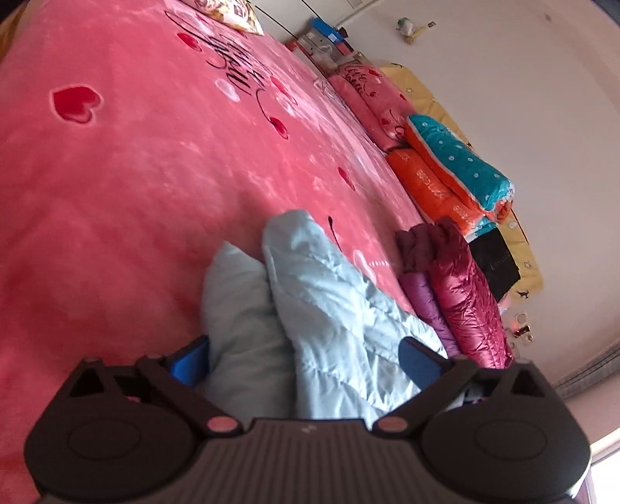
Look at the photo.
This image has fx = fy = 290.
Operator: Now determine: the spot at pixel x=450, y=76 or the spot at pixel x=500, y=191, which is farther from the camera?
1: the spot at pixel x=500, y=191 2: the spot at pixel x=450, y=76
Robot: 2
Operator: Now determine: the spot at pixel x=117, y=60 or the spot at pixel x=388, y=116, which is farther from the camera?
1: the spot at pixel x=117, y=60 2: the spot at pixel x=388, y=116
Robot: 2
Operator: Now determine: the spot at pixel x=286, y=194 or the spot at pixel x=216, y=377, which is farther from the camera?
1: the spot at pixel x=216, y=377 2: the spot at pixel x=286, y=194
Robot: 2
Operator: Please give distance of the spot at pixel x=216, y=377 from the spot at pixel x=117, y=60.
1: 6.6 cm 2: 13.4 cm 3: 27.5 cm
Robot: 3
